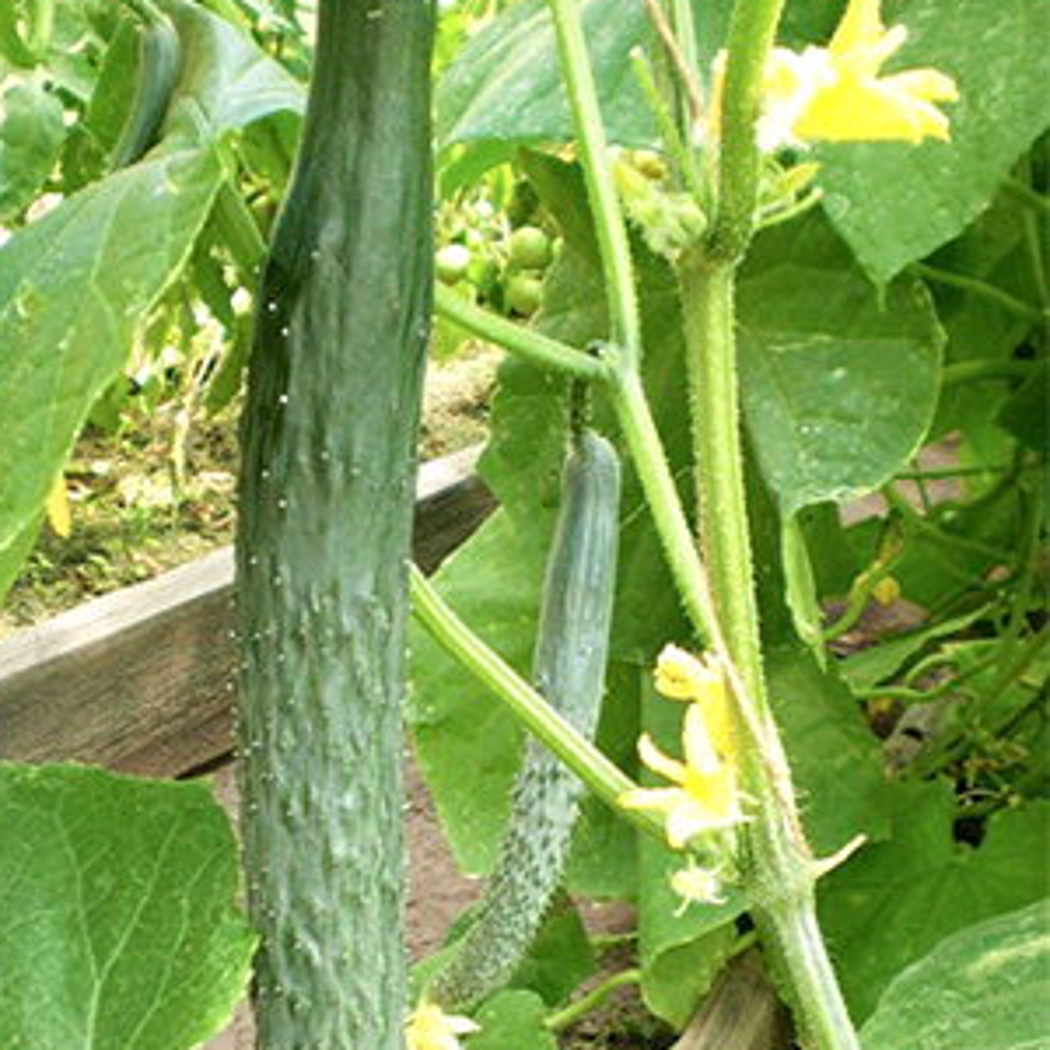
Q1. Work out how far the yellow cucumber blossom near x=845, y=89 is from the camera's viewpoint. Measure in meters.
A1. Roughly 0.557 m.

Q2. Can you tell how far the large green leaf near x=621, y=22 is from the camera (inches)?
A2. That's 30.0 in.

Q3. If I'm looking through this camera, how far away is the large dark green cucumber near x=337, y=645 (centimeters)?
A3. Its depth is about 56.1 cm.

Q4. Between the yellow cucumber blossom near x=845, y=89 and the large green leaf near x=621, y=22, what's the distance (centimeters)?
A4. approx 21.2 cm

